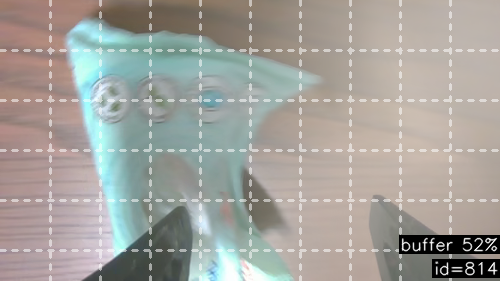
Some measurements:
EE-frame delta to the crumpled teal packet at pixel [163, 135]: left: 41 mm / up: 24 mm / forward: 21 mm
